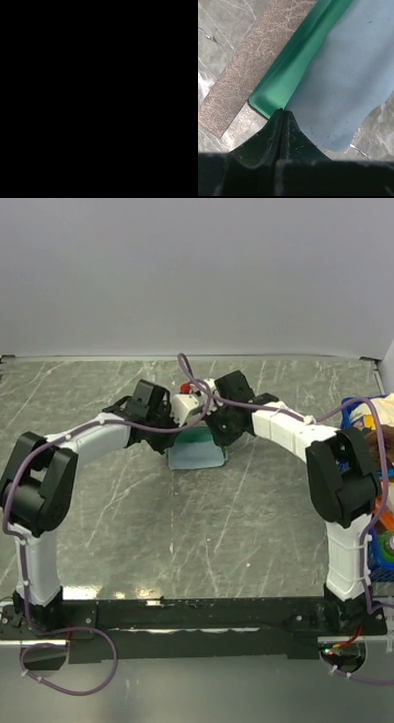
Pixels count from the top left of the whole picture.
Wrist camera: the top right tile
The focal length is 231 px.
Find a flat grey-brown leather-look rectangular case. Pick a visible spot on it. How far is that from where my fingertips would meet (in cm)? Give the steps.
Where the fingertips would meet: at (285, 115), depth ≈ 14.9 cm
Flat grey-brown leather-look rectangular case: at (266, 45), depth ≈ 10.2 cm
Forward = object depth − fingertip depth = 10.2 − 14.9 = -4.7 cm
Right of the fingertips ≈ -0.7 cm
Down from the fingertips ≈ -3.6 cm
Total distance = √(forward² + right² + down²) = √((-4.7)² + (-0.7)² + (-3.6)²) = 6.0 cm
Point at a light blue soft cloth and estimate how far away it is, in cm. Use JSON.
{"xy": [372, 57], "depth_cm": 15.8}
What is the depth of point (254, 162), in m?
0.069
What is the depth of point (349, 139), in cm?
17.4
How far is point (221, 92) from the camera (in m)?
0.106
